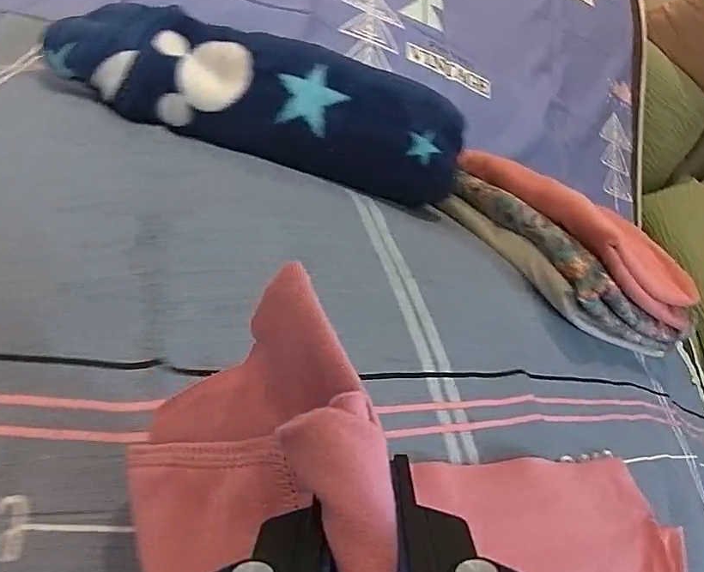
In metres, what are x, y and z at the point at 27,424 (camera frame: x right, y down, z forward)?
(-0.125, 0.050, 0.171)

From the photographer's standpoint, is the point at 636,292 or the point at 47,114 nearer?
the point at 47,114

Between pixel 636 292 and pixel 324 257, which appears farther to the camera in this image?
pixel 636 292

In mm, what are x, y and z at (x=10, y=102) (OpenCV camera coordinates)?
(-241, -136, 303)

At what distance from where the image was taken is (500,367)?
0.334 metres

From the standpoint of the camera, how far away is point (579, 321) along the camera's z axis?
0.412m

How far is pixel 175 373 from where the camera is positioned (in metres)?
0.220

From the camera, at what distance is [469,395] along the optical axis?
300 mm

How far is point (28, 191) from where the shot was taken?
25.1 centimetres

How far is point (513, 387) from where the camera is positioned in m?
0.326

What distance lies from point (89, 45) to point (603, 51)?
3.385 feet

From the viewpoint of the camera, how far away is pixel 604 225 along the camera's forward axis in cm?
37.4

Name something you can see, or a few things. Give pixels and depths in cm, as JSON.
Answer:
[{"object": "blue-grey bedspread", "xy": [30, 228], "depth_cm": 23.5}]

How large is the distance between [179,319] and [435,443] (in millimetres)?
143

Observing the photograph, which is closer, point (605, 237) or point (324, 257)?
point (324, 257)

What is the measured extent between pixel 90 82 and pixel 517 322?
382 millimetres

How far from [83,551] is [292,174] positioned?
29.4 centimetres

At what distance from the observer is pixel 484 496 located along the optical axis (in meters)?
0.250
